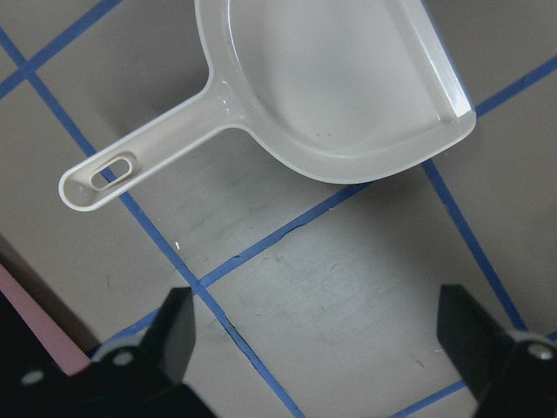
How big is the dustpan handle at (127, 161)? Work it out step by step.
Real size ≈ 14.8 cm
Edge pixels: (63, 201), (230, 99)
Size in pixels = √((230 - 63)² + (201 - 99)²) = 196 px
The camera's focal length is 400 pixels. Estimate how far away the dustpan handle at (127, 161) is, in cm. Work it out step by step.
Distance = focal length × real size / size in pixels = 400 × 14.8 / 196 = 30.2 cm
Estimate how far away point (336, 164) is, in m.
0.316
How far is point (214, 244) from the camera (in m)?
0.361
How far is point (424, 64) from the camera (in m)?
0.304
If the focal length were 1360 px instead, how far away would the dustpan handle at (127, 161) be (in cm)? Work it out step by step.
Distance = focal length × real size / size in pixels = 1360 × 14.8 / 196 = 102.7 cm
